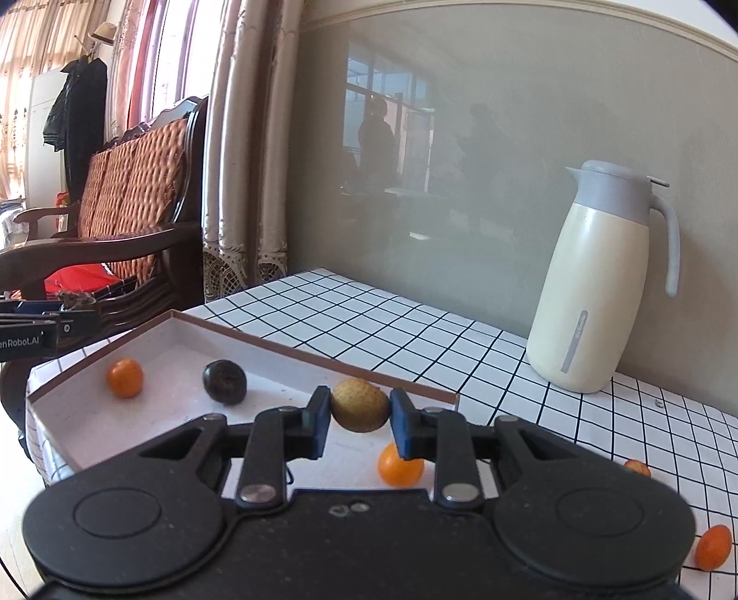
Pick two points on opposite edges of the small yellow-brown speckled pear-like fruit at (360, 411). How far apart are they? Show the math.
True span ≈ 2.1 cm
Opposite edges: (360, 379), (360, 432)
Span in the image = 432 - 379 = 53 px
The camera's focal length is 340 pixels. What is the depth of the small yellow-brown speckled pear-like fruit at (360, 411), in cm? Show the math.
Distance = focal length · true span / span in the image = 340 · 2.1 / 53 = 13.5 cm
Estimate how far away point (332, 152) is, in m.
0.63
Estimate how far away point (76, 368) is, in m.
0.24
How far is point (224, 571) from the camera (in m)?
0.04
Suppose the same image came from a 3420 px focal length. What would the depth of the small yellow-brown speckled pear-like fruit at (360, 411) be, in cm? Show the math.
Distance = focal length · true span / span in the image = 3420 · 2.1 / 53 = 135.5 cm
